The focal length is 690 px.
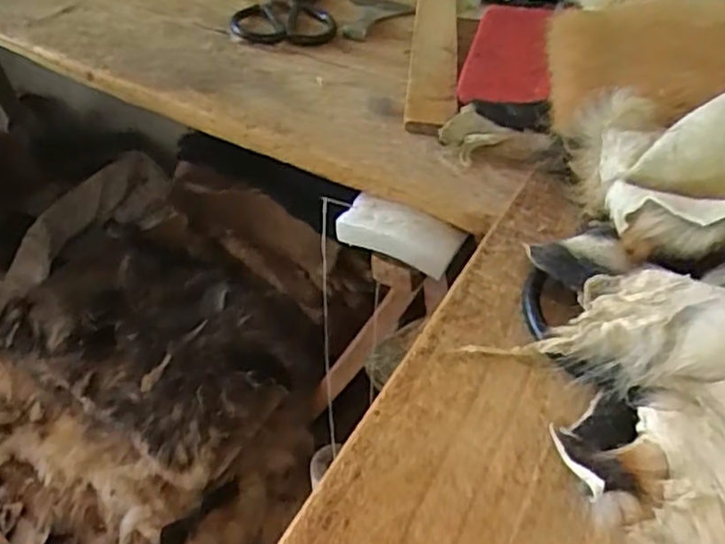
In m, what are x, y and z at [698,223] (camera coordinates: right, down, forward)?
(0.169, -0.025, 0.357)

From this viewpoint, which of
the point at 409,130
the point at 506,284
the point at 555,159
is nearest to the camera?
the point at 506,284

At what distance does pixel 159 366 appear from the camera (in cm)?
118.2

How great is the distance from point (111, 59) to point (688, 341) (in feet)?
1.804

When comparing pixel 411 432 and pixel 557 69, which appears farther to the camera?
pixel 557 69

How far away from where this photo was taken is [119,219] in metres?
1.670

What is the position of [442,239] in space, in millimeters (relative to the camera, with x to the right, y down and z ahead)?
(59, -24, 513)

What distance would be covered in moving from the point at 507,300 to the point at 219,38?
0.457 m

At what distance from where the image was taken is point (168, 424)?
3.919ft

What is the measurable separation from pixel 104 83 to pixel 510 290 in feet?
1.460

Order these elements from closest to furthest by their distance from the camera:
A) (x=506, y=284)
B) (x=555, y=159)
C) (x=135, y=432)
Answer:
(x=506, y=284) < (x=555, y=159) < (x=135, y=432)

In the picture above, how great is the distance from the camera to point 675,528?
1.007 ft

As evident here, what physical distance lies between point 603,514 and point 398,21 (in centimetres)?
61.0

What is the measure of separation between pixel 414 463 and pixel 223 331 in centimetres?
96.4

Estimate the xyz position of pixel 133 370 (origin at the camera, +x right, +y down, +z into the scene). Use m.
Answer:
(-0.402, 0.172, 1.197)

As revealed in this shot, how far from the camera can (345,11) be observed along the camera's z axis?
787 millimetres

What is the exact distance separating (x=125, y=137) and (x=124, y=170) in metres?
0.171

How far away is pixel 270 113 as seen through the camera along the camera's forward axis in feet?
1.948

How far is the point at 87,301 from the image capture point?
1.279 metres

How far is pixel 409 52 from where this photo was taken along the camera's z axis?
0.697 metres

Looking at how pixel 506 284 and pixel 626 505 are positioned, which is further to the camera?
pixel 506 284

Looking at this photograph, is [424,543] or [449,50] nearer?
[424,543]

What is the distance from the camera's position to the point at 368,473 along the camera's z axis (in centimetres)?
32.3
